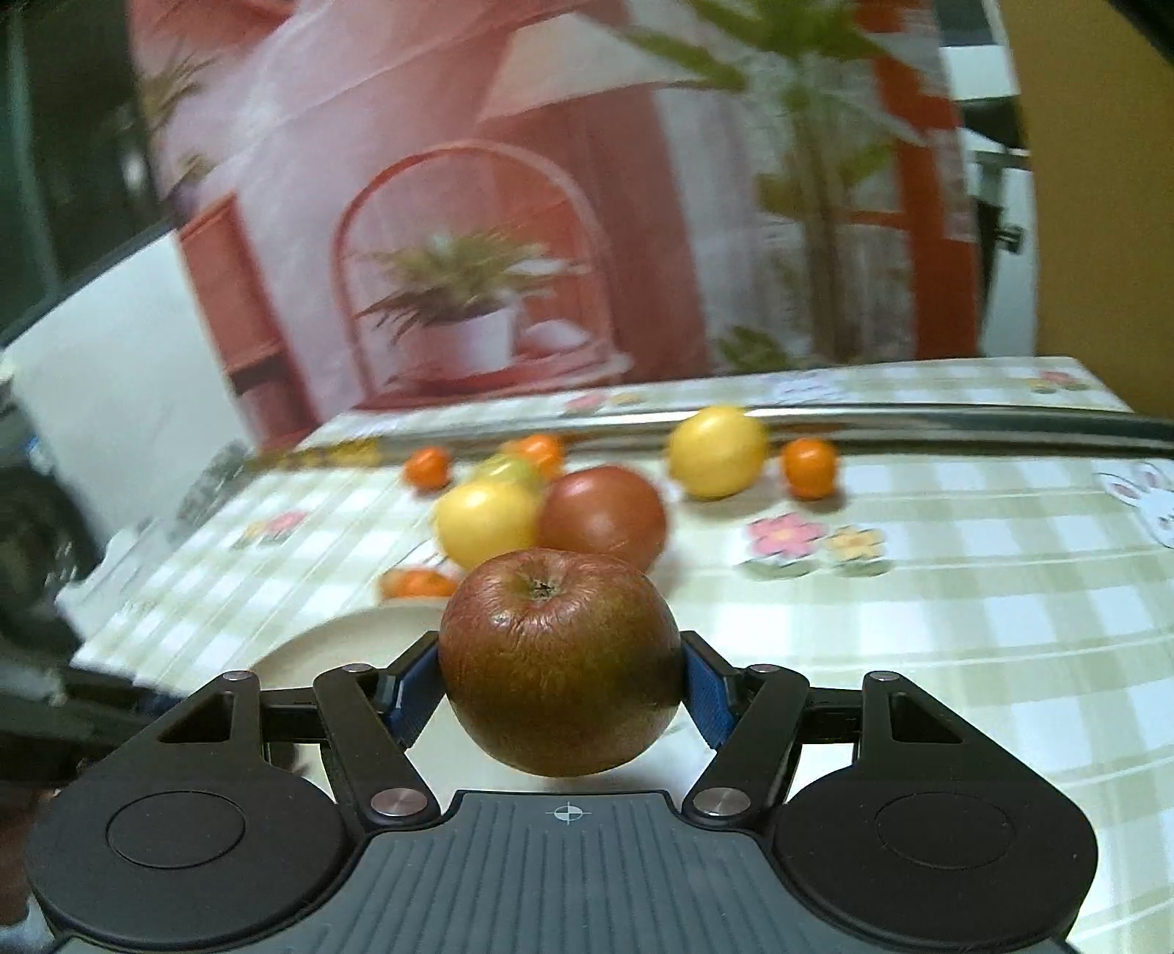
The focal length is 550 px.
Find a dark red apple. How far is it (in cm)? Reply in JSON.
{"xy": [560, 650], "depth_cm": 11.1}
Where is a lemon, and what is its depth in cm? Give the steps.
Location: (719, 452)
Edge pixels: (667, 452), (769, 452)
Apparent size = 769 − 667 = 102 px
Actual size ≈ 6.1 cm
Depth = focal length × actual size / apparent size = 550 × 6.1 / 102 = 32.9 cm
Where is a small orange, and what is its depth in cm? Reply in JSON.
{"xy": [808, 461], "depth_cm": 29.2}
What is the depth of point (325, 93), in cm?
56.8
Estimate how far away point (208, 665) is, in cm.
31.0
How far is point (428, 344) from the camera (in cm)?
78.6
